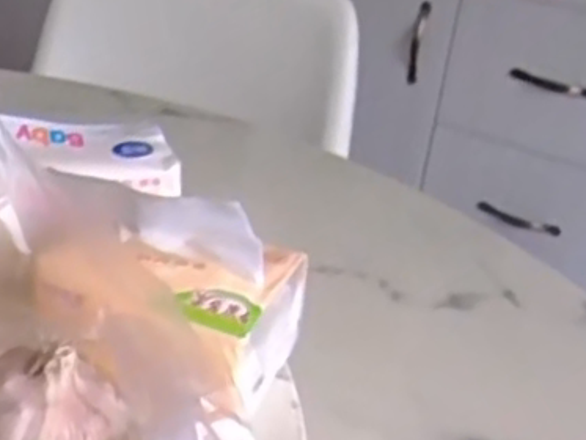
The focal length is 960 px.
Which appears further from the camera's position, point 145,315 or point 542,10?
point 542,10

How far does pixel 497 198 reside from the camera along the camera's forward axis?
5.601 feet

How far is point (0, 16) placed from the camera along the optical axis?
2.161m

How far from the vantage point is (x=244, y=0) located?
127.8 cm

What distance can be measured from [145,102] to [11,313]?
578 mm

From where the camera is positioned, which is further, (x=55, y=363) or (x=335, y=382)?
(x=335, y=382)

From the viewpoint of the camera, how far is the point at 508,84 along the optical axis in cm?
164.8

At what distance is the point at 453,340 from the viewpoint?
27.38 inches

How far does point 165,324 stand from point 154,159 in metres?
0.176

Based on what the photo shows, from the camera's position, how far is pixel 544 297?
754 millimetres

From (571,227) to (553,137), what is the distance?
0.162 metres

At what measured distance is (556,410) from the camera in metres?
0.694

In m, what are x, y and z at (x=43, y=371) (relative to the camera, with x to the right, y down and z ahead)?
(-0.102, 0.062, 0.389)

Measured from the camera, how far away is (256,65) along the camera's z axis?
4.214ft

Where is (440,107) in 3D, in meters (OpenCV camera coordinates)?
(0.255, -0.196, 1.699)

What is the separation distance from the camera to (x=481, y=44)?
163.9 cm

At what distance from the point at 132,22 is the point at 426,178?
0.654 meters

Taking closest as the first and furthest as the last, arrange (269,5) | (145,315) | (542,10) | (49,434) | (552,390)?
(49,434), (145,315), (552,390), (269,5), (542,10)

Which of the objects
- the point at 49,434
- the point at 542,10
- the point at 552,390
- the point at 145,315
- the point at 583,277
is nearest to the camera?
the point at 49,434

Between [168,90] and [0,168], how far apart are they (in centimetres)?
91.5

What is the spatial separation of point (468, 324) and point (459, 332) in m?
0.014

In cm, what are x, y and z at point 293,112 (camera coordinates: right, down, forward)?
(-0.1, -14.2, 126.9)

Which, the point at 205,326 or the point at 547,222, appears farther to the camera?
the point at 547,222
